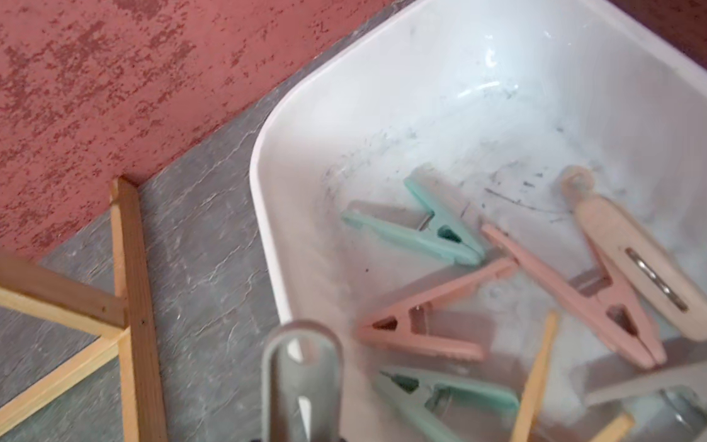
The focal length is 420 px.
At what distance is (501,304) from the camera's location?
208mm

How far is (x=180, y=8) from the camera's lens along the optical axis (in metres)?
0.27

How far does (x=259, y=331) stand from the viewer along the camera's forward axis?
0.26 m

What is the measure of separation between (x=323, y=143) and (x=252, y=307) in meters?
0.11

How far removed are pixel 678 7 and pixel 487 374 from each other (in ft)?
0.72

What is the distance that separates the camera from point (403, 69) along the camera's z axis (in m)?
0.24

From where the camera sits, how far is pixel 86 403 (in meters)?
0.28

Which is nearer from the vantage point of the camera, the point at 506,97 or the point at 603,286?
the point at 603,286

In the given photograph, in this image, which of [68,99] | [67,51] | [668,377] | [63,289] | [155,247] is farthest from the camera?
[155,247]

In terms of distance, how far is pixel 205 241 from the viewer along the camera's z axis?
307 millimetres

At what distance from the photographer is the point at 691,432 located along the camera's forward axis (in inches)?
6.46

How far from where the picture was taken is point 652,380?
0.17 meters

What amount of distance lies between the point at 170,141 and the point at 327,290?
21.5 cm

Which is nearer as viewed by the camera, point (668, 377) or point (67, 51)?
point (668, 377)

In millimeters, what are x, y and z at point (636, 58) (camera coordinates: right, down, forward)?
(103, -56, 176)

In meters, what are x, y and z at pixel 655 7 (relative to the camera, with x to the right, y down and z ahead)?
(0.173, -0.117, 0.280)

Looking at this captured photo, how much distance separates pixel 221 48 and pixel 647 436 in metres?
0.31
